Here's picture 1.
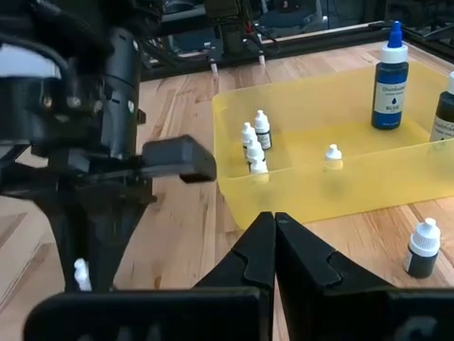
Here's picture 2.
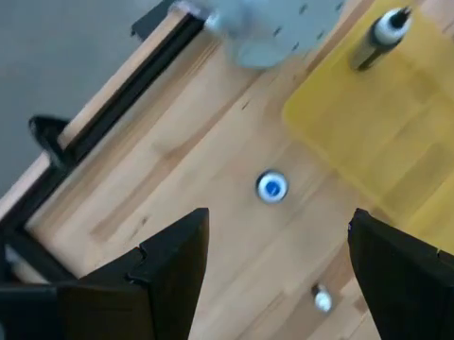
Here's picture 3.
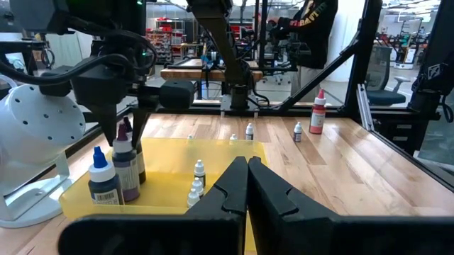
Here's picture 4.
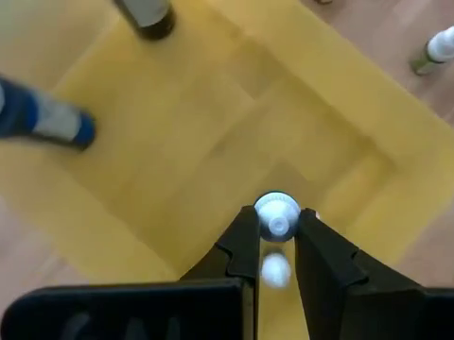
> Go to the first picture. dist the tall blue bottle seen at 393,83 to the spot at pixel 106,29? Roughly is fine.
299 mm
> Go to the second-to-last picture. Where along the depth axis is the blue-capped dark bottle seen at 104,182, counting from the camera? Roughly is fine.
267 mm
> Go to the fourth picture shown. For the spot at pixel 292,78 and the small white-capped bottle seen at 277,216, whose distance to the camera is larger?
The spot at pixel 292,78
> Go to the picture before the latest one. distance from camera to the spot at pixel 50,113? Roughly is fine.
300 mm
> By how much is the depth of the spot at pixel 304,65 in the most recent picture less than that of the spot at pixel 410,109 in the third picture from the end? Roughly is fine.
148 mm
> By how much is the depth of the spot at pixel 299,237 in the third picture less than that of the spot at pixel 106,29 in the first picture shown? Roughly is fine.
145 mm
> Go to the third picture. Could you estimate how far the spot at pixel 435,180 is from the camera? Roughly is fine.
422 mm
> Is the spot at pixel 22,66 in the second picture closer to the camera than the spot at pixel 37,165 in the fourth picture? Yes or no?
No
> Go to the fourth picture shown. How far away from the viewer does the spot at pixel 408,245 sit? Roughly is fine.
217 mm
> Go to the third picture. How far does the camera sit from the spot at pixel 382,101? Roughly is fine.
2506 mm
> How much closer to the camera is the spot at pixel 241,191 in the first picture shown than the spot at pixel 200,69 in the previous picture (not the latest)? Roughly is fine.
1564 mm
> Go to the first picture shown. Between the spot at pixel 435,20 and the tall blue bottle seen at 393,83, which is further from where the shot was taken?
The spot at pixel 435,20
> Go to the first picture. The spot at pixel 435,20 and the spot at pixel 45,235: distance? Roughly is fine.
803 mm
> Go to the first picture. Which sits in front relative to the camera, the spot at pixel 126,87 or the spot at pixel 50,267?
The spot at pixel 126,87
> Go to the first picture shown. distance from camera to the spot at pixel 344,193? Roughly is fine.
252 mm
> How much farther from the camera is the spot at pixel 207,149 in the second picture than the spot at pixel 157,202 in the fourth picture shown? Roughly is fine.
164 mm
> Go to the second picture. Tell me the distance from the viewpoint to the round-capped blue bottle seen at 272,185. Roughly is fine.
388 mm
